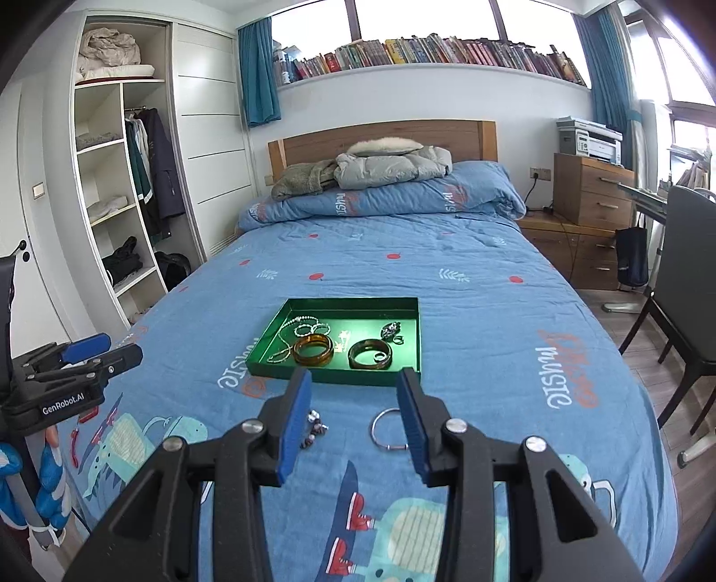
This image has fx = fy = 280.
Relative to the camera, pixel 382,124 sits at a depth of 1.49 m.
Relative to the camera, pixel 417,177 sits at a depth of 1.23 m.
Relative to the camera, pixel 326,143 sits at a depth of 1.63 m.
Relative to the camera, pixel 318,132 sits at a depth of 1.60 m.
